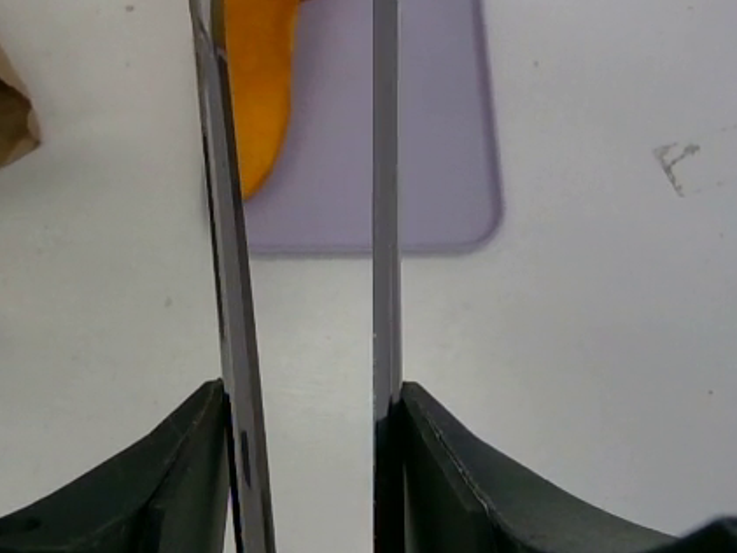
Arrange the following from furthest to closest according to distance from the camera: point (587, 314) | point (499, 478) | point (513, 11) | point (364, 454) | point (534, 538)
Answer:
point (513, 11) → point (587, 314) → point (364, 454) → point (499, 478) → point (534, 538)

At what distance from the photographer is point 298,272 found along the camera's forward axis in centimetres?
49.2

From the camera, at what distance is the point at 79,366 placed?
0.449 meters

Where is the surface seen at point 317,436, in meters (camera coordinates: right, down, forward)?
(-0.035, 0.109, 0.467)

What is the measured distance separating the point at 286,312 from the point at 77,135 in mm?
199

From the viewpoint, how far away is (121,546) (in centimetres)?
6.4

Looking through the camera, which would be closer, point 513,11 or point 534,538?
point 534,538

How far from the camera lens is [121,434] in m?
0.444

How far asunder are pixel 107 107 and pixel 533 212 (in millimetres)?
328

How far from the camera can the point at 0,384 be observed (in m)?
0.438

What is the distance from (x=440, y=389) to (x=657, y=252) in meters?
0.206

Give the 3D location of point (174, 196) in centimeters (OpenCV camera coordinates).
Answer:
(-14.0, -5.7, 48.9)

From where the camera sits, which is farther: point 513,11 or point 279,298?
point 513,11

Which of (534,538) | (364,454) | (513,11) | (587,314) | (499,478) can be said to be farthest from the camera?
(513,11)

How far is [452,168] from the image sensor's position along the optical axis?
1.737 feet

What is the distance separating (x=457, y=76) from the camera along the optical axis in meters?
0.550

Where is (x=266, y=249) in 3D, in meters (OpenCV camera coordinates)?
(-0.073, -0.019, 0.489)

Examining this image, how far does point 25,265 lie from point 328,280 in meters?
0.211

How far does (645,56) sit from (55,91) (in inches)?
18.55

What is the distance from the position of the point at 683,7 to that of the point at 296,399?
18.37 inches

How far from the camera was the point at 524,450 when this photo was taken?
1.609 feet

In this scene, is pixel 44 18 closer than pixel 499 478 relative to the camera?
No

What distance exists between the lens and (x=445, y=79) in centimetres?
54.7
